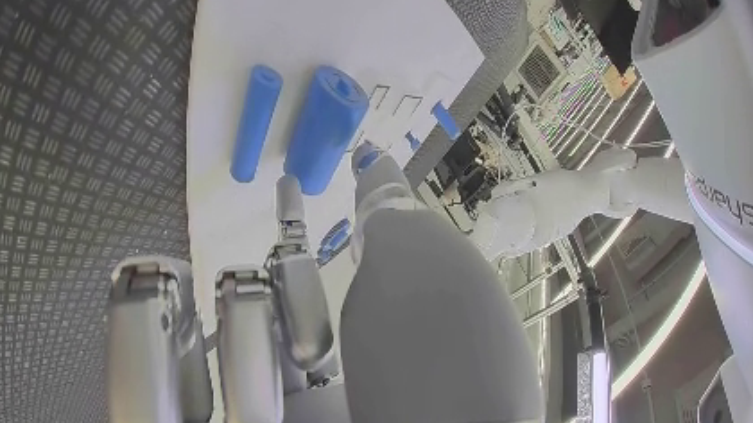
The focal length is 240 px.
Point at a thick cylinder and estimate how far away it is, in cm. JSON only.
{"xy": [325, 129], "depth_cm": 12.1}
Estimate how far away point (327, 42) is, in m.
0.11
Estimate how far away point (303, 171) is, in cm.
14.0
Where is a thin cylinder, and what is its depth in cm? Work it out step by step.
Pixel: (255, 122)
Edge pixels: (240, 182), (268, 69)
Size in the image = √((268 − 240)² + (182 − 69)²) = 116 px
True size ≈ 4.9 cm
Distance = focal length × true size ÷ size in the image = 240 × 4.9 ÷ 116 = 10.1 cm
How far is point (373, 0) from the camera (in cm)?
10.7
